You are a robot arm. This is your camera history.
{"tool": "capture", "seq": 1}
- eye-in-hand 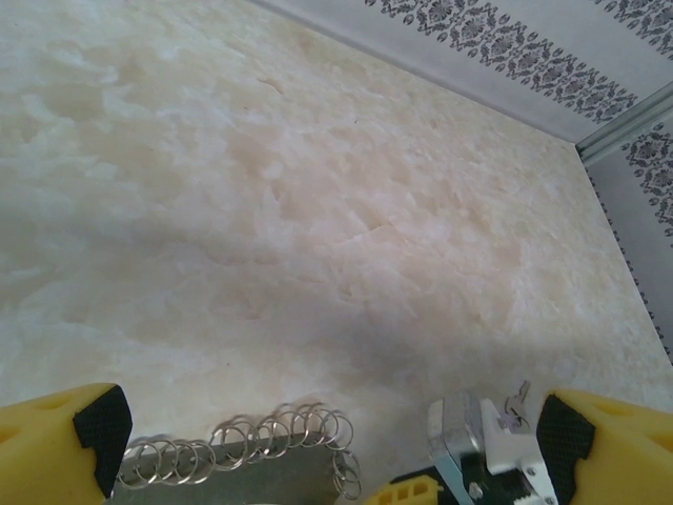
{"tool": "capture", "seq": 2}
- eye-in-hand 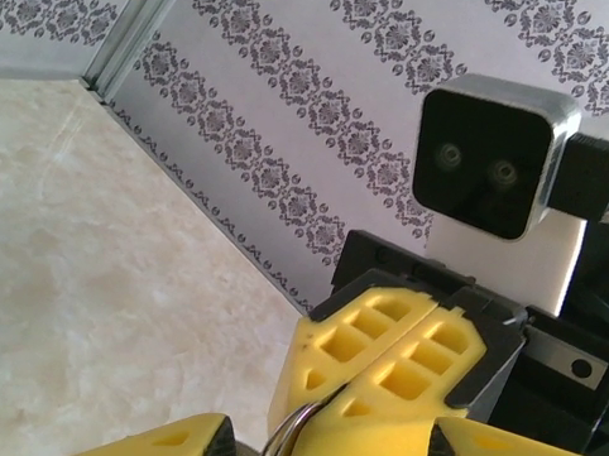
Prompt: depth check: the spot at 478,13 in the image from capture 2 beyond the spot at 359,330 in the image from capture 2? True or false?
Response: true

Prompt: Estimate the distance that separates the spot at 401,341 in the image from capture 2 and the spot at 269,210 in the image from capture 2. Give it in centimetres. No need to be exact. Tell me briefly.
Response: Around 65 centimeters.

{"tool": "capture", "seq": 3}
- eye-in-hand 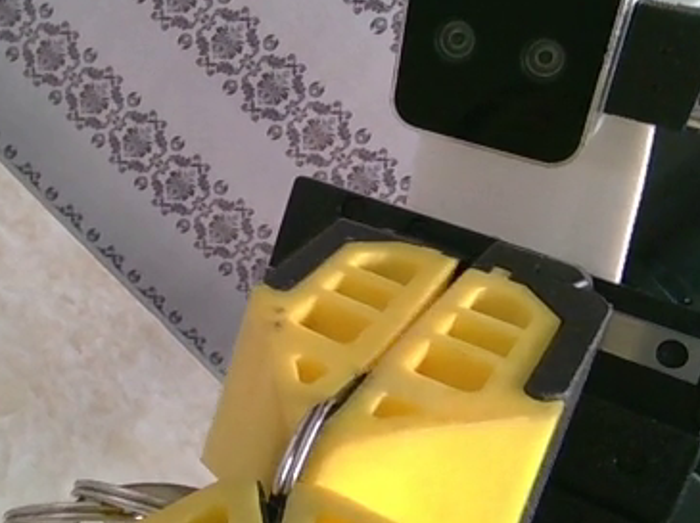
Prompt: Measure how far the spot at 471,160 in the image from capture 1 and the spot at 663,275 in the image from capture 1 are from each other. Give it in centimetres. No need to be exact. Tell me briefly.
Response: 42 centimeters or so.

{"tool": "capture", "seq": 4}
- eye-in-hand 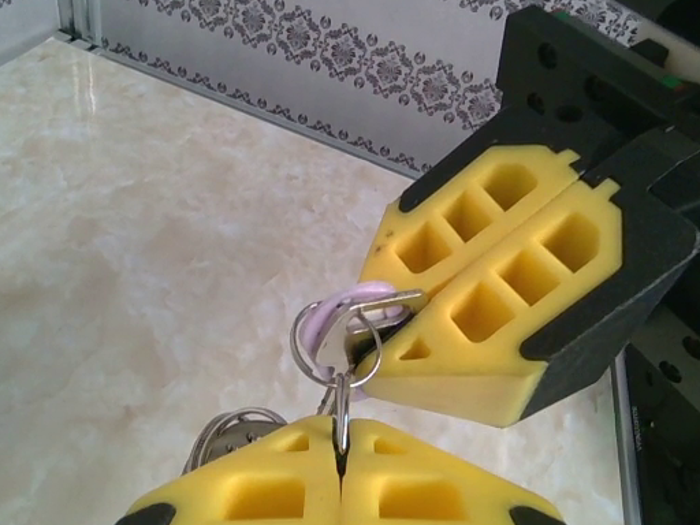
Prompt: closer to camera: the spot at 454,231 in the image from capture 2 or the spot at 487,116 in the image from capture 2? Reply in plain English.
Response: Should be the spot at 487,116 in the image from capture 2.

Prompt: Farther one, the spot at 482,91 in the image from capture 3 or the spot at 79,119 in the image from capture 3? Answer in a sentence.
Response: The spot at 79,119 in the image from capture 3 sits farther back.

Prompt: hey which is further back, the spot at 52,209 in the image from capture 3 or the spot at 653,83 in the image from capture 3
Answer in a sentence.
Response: The farther one is the spot at 52,209 in the image from capture 3.

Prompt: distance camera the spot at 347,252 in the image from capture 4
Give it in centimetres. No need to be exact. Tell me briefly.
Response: Looks like 52 centimeters.

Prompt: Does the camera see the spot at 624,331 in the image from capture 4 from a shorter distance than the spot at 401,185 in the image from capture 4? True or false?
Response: true

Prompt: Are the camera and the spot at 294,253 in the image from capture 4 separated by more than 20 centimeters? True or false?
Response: true

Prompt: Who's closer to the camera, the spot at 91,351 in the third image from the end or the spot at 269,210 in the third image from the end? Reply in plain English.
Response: the spot at 91,351 in the third image from the end

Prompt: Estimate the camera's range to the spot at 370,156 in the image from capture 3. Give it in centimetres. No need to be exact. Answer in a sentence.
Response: The depth is 70 centimeters.

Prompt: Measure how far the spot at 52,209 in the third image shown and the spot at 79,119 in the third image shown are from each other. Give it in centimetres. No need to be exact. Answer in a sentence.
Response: They're about 10 centimeters apart.

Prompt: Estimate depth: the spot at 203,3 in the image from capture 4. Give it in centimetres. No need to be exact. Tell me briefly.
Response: Somewhere near 65 centimeters.

